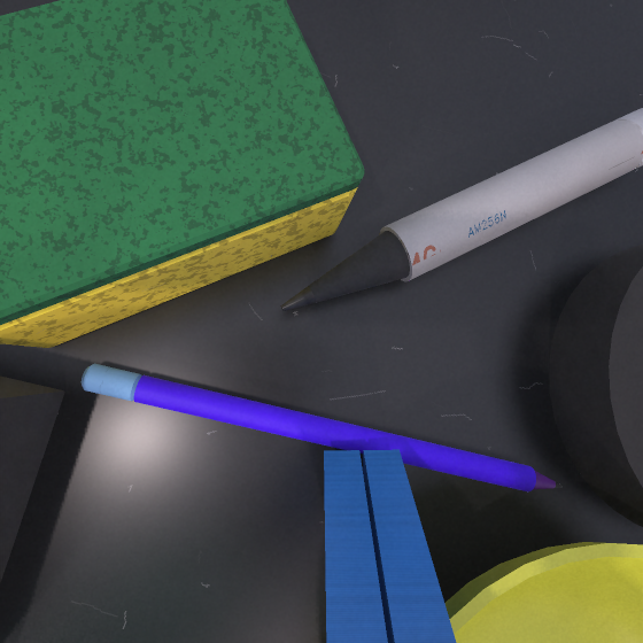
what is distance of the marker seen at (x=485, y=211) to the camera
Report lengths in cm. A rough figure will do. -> About 12 cm
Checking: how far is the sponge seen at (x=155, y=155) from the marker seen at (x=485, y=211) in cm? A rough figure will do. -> About 9 cm
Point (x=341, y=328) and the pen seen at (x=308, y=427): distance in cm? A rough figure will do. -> About 3 cm
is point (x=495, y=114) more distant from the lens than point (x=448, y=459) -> Yes
